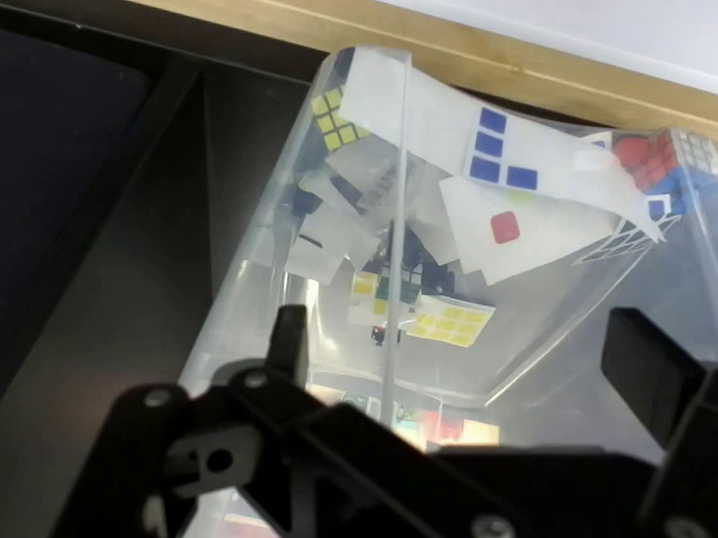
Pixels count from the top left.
depth reading for the point at (39, 300)	216 mm
deeper of the point at (691, 59) and the point at (1, 237)	the point at (691, 59)
larger camera distance the point at (521, 42) or the point at (172, 155)	the point at (521, 42)
the point at (199, 246) range from camera	378 mm
depth to the point at (22, 72)	305 mm
the point at (172, 155) distance from the point at (199, 246)	88 mm
